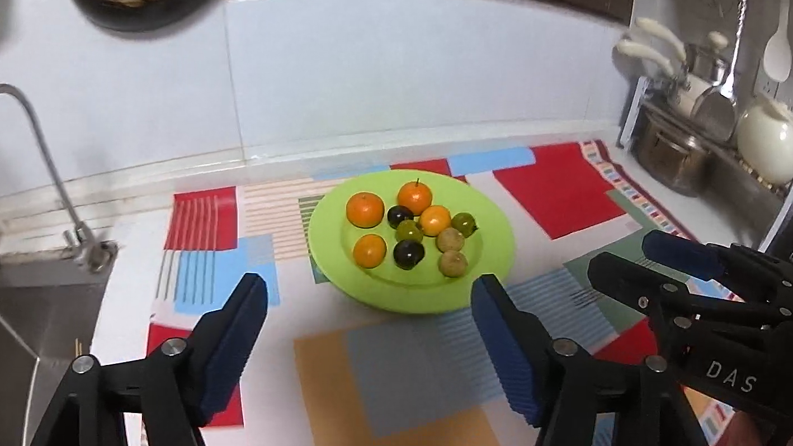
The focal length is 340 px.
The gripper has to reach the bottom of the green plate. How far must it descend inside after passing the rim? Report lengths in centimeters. 1.4
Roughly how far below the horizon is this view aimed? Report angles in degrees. 41
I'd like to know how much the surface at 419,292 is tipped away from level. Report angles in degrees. 19
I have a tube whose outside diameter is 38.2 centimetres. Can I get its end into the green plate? no
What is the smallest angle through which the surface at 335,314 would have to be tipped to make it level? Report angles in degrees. 0
